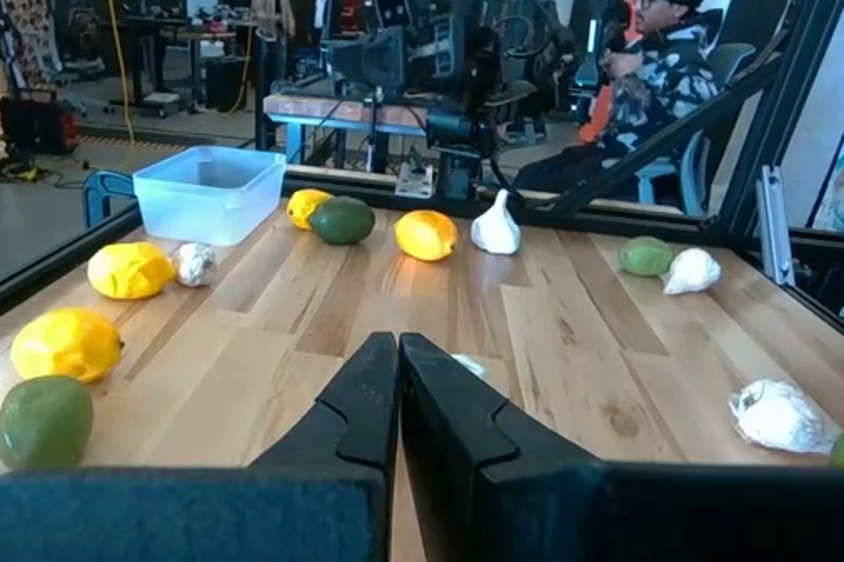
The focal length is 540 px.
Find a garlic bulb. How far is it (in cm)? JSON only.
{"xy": [494, 229], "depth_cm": 61.9}
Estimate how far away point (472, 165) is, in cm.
71.2
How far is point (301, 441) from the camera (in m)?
0.063
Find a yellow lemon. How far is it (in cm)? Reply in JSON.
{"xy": [69, 344], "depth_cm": 33.5}
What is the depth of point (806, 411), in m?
0.330
